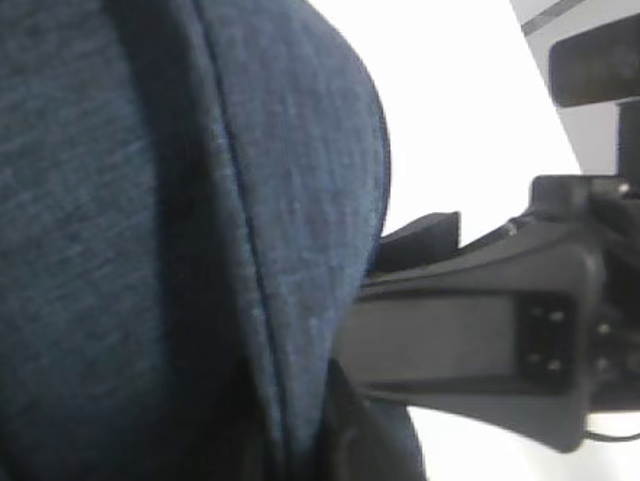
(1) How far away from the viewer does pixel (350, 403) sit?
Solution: Roughly 10.3 centimetres.
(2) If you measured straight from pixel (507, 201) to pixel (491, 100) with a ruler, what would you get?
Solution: Approximately 9.3 centimetres.
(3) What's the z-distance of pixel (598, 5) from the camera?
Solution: Depth: 80.8 centimetres.
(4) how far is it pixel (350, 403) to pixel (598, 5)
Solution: The distance is about 81.8 centimetres.
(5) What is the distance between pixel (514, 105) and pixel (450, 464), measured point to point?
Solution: Just about 33.3 centimetres.
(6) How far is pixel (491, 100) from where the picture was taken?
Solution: Its depth is about 64.8 centimetres.
